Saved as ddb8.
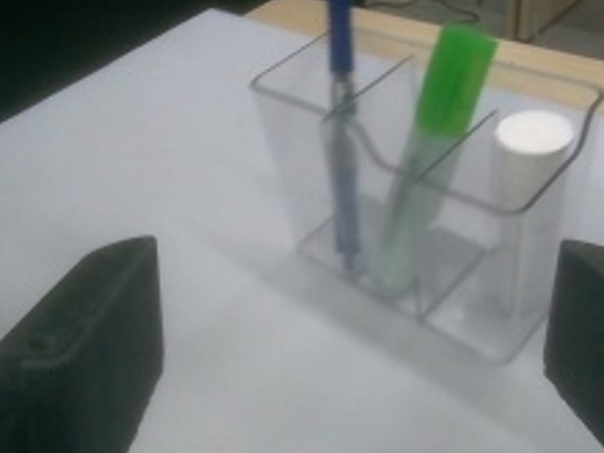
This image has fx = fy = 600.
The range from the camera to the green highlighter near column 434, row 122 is 9.6 in.
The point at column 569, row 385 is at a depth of 3.6 in.
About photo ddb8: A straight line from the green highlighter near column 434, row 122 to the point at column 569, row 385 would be 6.5 in long.
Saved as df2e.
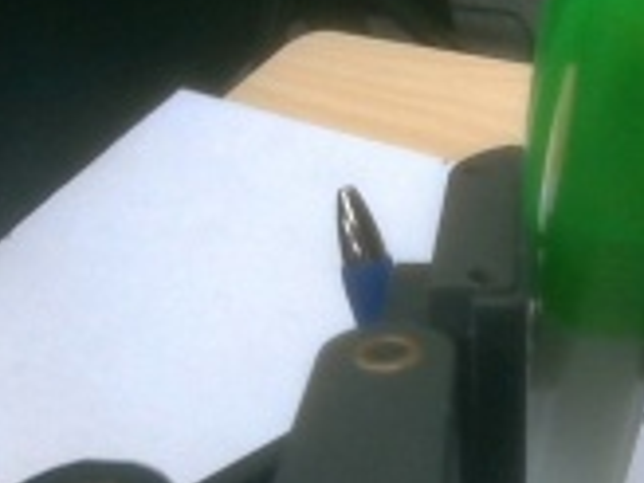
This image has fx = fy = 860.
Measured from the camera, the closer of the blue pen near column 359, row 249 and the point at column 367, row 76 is the blue pen near column 359, row 249.
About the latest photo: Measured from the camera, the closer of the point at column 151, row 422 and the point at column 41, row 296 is the point at column 151, row 422.
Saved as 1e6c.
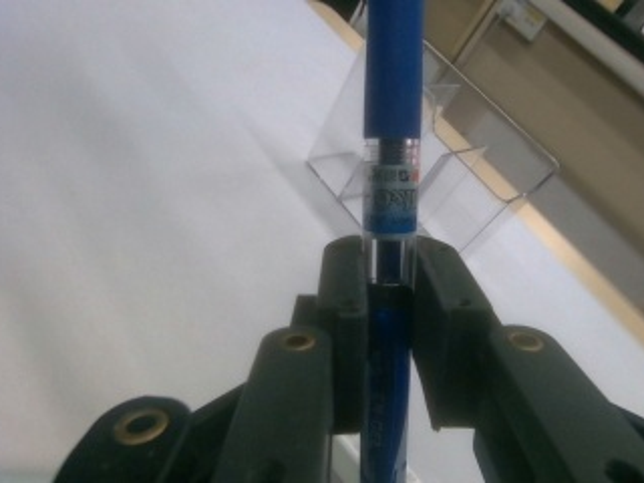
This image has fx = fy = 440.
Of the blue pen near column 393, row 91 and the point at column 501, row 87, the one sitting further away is the point at column 501, row 87.
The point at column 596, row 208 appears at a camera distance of 57.6 in.
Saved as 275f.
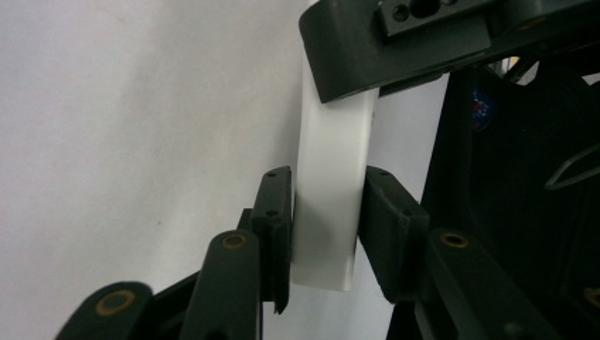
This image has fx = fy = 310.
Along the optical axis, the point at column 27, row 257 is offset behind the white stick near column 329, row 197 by 1.3 in.
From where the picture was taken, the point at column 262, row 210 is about 3.1 in away.
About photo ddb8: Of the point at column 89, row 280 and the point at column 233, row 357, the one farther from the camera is the point at column 233, row 357.
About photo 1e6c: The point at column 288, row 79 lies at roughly 15.4 in from the camera.
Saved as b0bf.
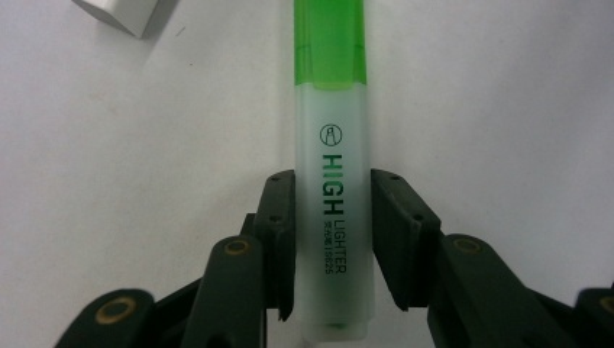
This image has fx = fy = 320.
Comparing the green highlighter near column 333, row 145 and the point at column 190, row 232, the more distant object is the point at column 190, row 232.
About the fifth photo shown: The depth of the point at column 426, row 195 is 4.4 in.
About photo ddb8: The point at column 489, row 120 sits 9.7 in from the camera.
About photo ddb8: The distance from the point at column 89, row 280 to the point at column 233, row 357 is 8.1 in.
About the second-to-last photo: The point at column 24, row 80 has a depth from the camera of 4.8 in.
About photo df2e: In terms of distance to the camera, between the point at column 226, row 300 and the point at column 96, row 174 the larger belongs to the point at column 96, row 174.
